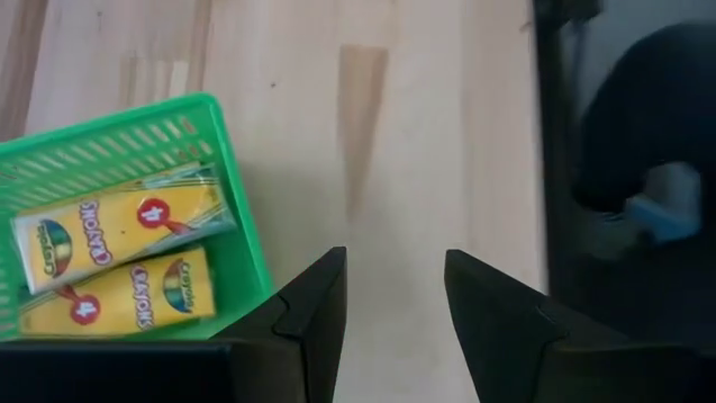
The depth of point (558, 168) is 239 mm.
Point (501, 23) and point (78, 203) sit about 279 mm from each other.
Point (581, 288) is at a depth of 230 mm.
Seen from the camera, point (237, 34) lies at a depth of 234 mm.
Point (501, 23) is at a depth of 252 mm.
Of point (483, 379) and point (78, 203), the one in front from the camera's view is point (483, 379).
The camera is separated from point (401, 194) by 228 mm.
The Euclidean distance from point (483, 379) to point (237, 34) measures 237 mm.
